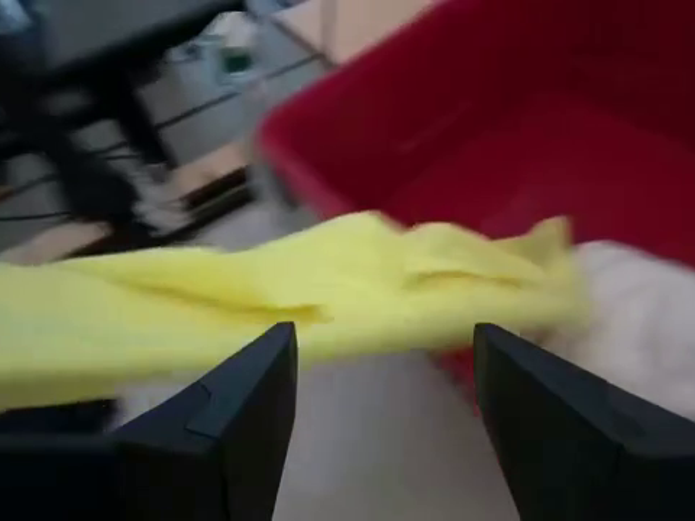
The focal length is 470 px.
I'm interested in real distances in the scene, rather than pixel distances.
- Between the spot at pixel (226, 155) and the spot at pixel (210, 392), what's the distance?
- Approximately 78.2 centimeters
- I want to know how far the spot at pixel (28, 110) is from the camera.
- Approximately 50.2 centimeters
- Determine the additional camera distance of the spot at pixel (301, 157) over the spot at pixel (116, 485).
- Approximately 46.1 centimeters
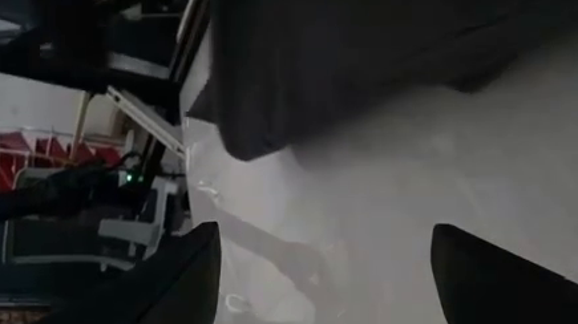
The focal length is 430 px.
- Between the spot at pixel (443, 296) and the spot at pixel (160, 166), what's the distance?
- Approximately 69.9 centimeters
- I want to know how far the spot at pixel (298, 286) is from the camera.
- Approximately 29.3 centimeters
- Determine the additional camera distance of the spot at pixel (162, 242) over the spot at pixel (76, 175).
- Approximately 136.0 centimeters
